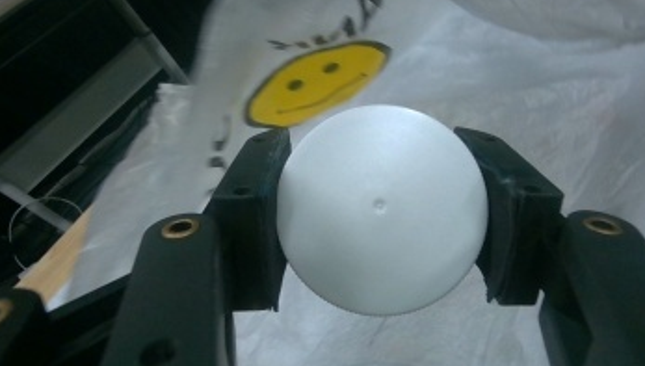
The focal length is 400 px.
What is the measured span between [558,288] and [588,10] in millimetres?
370

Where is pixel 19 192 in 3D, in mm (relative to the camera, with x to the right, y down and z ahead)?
(-1009, 31, 1403)

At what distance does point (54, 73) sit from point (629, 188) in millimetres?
1733

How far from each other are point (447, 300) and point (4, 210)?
1644 mm

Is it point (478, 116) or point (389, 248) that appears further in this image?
point (478, 116)

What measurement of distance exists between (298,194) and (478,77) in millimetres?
301

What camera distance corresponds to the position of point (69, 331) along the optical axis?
0.228ft

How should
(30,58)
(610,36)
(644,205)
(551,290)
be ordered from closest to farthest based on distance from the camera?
(551,290) < (644,205) < (610,36) < (30,58)

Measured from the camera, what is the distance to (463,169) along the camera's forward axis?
8.7 cm

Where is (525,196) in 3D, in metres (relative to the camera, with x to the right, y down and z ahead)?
(0.039, 0.003, 0.075)

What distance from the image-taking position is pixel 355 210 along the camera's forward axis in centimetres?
8.6

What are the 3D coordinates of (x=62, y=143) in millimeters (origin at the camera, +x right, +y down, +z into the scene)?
(-943, -142, 1520)

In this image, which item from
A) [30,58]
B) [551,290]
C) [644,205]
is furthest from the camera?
[30,58]

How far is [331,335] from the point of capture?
24.3 centimetres

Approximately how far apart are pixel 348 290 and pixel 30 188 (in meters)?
1.694

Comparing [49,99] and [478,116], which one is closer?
[478,116]

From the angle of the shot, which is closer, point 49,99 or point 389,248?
point 389,248

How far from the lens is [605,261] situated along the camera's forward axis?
0.062 metres

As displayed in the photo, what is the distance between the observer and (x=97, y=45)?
1.567 metres

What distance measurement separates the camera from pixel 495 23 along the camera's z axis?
37.5 centimetres

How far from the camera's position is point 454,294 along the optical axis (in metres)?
0.229

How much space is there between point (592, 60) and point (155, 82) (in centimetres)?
179.6

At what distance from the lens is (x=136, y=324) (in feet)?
0.183
